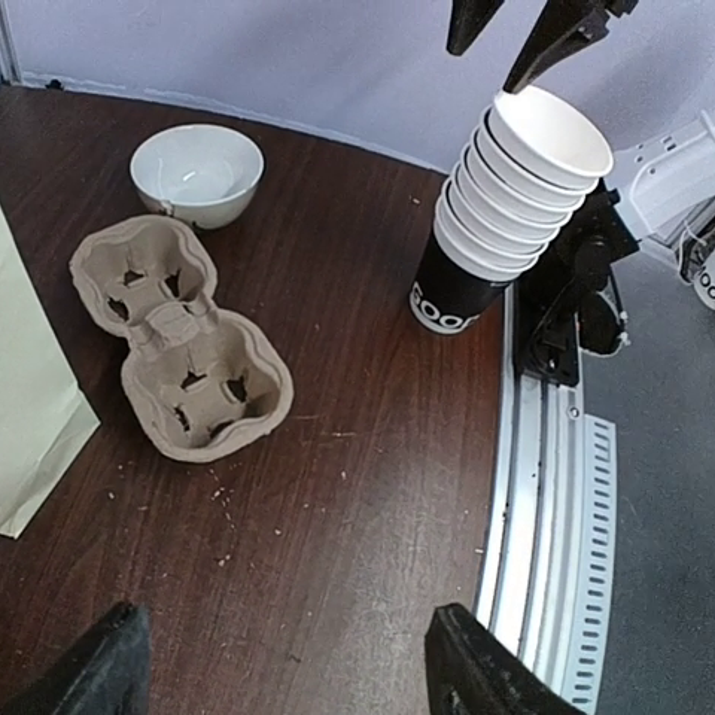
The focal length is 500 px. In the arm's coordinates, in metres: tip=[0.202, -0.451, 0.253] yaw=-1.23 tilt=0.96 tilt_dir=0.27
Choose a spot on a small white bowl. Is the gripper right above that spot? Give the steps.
Small white bowl: pixel (197, 172)
Spot straight below the gripper: (252, 635)
Offset right in the picture: about -0.070 m
Offset up in the picture: about 0.394 m
Picture right, in the arm's axes = (cos(yaw), sin(yaw)) = (cos(-1.23), sin(-1.23)) = (0.334, -0.942)
Picture up, in the arm's axes = (-sin(yaw), cos(yaw)) = (0.942, 0.334)
Move = offset right * picture right + offset up * picture up = -0.070 * (0.334, -0.942) + 0.394 * (0.942, 0.334) = (0.348, 0.198) m
New position = tip + move = (0.202, -0.451) + (0.348, 0.198) = (0.550, -0.253) m
Length of the move = sqrt(0.348^2 + 0.198^2) = 0.400 m
Lined up (within 0.02 m)? 0.400 >= 0.02, so no
